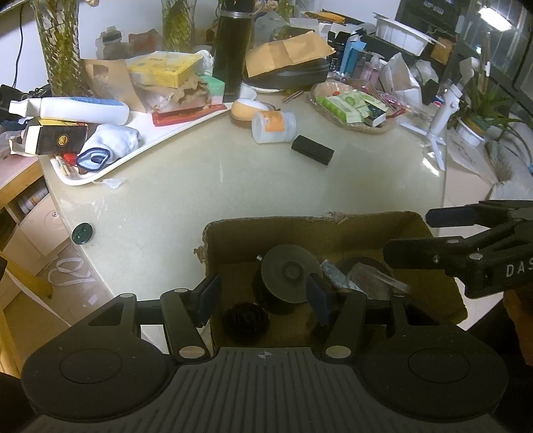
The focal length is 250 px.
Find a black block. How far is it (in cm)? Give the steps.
Pixel: (312, 150)
Edge pixels: (293, 141), (331, 158)
Size in pixels = sqrt((331 - 293)^2 + (158 - 141)^2) = 42 px
Actual size ≈ 6.9 cm
Depth = focal length * actual size / size in pixels = 250 * 6.9 / 42 = 41.1 cm
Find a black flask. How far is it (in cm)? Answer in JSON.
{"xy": [231, 50], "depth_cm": 38.5}
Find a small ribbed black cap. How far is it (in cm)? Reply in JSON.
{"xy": [245, 318], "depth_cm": 20.6}
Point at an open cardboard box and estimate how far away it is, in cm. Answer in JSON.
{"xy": [299, 229], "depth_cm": 22.3}
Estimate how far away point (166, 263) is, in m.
0.25
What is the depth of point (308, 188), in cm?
35.4
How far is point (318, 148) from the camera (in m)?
0.40
